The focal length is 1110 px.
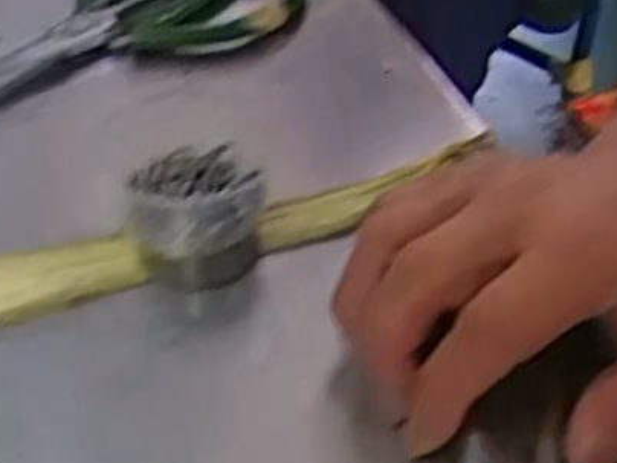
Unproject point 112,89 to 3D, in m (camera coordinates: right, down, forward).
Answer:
(-0.091, -0.066, 0.510)

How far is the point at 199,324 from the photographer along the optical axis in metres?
0.387

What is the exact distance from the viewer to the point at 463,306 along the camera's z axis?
0.345 metres

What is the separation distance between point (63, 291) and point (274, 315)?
0.076 metres

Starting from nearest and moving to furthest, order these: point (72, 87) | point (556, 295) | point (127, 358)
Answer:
1. point (556, 295)
2. point (127, 358)
3. point (72, 87)

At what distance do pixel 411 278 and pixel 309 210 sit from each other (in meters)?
0.089

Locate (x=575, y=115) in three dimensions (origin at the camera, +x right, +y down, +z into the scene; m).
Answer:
(0.196, -0.086, 0.838)

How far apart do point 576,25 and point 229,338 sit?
870 mm

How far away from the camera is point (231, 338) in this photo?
38.0 centimetres

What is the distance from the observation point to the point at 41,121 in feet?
1.644

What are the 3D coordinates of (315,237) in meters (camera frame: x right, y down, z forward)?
(0.002, 0.002, 0.416)

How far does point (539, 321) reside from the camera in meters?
0.333

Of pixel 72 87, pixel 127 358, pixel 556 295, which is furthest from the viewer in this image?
pixel 72 87

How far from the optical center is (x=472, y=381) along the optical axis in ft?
1.098

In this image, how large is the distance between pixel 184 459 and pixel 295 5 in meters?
0.250

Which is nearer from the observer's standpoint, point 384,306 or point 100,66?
point 384,306

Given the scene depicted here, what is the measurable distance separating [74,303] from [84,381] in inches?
1.43

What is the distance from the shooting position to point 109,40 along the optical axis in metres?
0.500

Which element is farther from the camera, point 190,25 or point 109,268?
point 190,25

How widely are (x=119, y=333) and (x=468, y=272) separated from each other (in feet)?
0.401

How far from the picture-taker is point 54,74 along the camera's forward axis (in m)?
0.490

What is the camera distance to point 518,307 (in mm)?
334

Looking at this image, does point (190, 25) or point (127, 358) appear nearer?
point (127, 358)
